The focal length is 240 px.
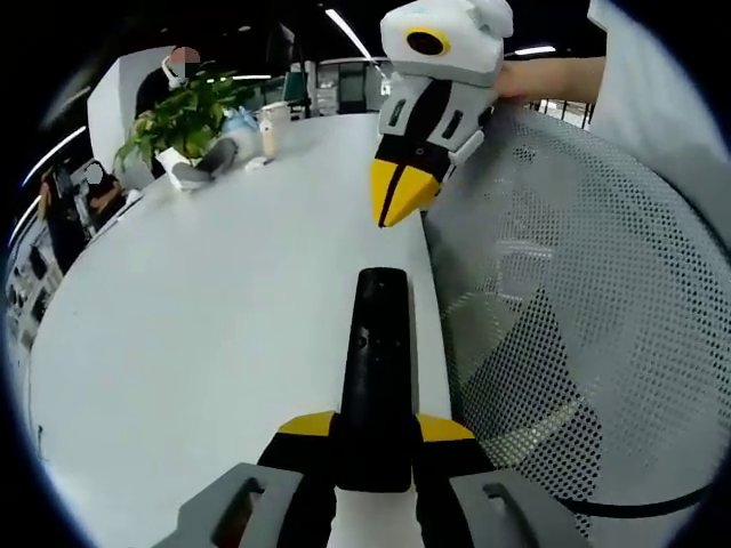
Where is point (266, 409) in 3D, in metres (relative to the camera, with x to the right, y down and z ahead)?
(-0.070, 0.071, 0.126)

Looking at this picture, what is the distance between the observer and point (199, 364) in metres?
0.142

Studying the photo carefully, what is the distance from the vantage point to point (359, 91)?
4.273m

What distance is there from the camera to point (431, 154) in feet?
0.452

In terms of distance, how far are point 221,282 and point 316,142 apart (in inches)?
22.01

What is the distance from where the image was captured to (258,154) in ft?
1.679

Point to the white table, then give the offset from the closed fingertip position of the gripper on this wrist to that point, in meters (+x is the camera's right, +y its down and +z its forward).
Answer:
[194, 331], offset (-0.156, -0.020, 0.036)

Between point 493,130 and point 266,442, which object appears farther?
point 493,130

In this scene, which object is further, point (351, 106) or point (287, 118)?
point (351, 106)

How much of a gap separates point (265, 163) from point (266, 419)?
0.527m

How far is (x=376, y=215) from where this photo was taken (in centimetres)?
16.6

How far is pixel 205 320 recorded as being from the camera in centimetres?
16.9

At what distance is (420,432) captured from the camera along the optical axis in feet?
0.283

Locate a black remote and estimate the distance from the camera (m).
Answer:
(377, 365), 0.126 m

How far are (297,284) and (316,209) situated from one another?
0.431 feet

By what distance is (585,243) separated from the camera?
0.315ft

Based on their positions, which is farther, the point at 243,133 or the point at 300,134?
the point at 300,134

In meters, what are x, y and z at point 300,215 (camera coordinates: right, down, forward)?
(-0.097, -0.099, 0.274)

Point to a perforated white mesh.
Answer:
(583, 285)

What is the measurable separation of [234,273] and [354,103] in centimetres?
635.5
